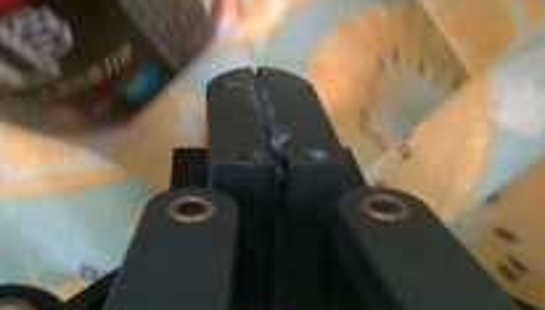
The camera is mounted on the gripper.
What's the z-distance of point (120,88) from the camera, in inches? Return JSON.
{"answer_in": 4.4}
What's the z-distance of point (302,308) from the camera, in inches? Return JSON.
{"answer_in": 3.3}
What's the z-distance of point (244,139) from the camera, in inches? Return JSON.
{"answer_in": 3.3}
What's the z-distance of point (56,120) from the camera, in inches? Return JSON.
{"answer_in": 4.6}
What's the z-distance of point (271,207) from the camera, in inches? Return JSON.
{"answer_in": 3.2}
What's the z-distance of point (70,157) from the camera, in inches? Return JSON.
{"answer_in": 4.5}
